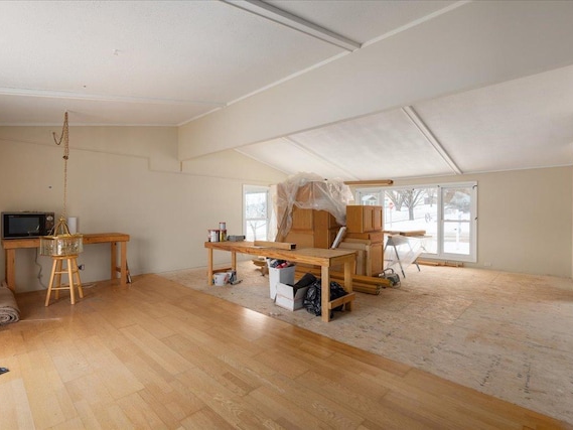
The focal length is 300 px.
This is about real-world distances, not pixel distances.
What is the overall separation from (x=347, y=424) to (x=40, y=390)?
75.0 inches

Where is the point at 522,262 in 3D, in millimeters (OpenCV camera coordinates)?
(4408, 886, 5756)

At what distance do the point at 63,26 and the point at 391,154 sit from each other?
512 centimetres

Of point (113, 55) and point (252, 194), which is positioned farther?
point (252, 194)

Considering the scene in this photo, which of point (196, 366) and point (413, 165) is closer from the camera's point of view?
point (196, 366)

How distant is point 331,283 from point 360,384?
5.31 ft

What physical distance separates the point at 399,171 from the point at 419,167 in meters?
0.51

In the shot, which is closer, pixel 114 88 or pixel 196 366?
pixel 196 366

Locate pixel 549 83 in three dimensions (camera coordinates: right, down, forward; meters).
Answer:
(2.68, -1.35, 3.15)

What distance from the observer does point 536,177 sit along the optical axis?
18.4 ft

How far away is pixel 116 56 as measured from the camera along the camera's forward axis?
2.47m

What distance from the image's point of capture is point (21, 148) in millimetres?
4086

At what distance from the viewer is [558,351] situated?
251cm

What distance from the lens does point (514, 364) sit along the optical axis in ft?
7.55

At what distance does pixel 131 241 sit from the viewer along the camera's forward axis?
5.22 meters

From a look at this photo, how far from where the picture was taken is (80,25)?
1996mm

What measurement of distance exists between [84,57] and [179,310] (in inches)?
103

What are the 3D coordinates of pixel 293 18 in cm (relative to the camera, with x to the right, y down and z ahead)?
(5, -144, 221)

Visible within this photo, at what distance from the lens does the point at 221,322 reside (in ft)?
10.0

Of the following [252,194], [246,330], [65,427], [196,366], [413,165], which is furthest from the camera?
[252,194]

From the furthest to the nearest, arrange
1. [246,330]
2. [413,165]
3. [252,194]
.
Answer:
[252,194] → [413,165] → [246,330]

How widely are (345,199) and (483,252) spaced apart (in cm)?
329

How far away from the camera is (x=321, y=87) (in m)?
3.14
